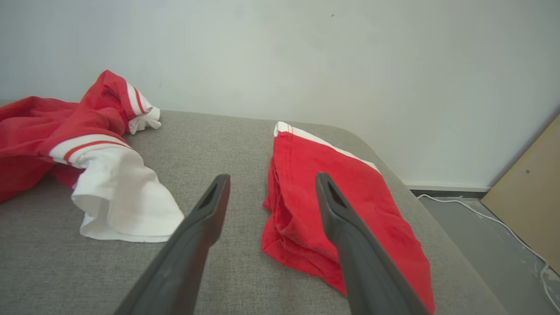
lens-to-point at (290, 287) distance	170 millimeters
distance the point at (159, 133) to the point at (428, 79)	642 millimeters
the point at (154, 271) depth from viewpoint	61 millimeters
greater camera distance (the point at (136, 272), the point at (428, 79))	the point at (428, 79)
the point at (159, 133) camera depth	295 millimeters
